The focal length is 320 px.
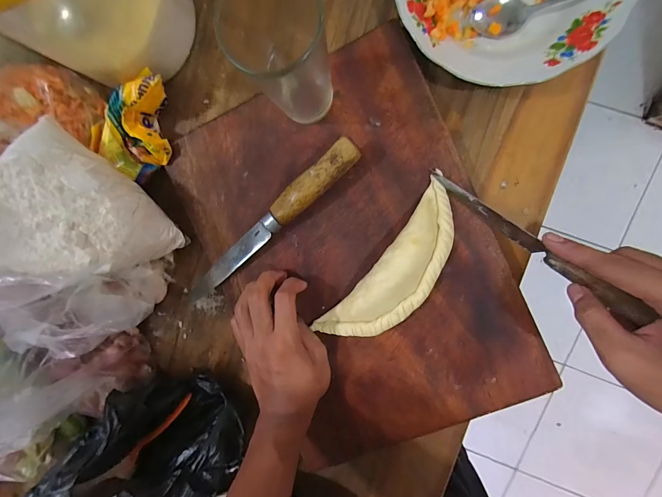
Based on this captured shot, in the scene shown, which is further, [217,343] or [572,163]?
[572,163]

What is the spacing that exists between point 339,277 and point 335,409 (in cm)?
14.5

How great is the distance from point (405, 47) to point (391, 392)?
13.76 inches

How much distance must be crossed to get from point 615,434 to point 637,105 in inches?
41.12

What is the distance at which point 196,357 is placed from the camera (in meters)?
0.379

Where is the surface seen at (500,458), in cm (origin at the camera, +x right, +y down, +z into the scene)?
(58.4, 72.4, 109.4)

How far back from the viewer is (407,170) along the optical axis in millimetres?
315

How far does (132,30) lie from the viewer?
0.961 ft

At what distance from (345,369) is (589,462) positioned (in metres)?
1.339

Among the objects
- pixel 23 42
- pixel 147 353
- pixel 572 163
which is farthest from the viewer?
pixel 572 163

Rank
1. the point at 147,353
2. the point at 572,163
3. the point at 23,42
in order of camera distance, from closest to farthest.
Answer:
the point at 23,42
the point at 147,353
the point at 572,163

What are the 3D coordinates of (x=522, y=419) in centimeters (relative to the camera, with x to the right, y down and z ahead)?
(64.9, 57.9, 107.4)

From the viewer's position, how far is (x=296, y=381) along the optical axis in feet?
0.987

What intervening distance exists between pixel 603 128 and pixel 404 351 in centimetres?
107.0

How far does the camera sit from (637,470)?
3.377ft

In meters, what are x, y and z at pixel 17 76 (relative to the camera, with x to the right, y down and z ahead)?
(-0.301, -0.164, 0.304)

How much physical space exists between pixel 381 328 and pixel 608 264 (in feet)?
0.617

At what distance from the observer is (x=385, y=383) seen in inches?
13.33

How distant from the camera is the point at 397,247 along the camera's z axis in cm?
30.0

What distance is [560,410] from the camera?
1063 millimetres

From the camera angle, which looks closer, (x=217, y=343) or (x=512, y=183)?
(x=512, y=183)

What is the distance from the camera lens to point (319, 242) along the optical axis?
0.334 meters

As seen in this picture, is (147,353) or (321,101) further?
(147,353)
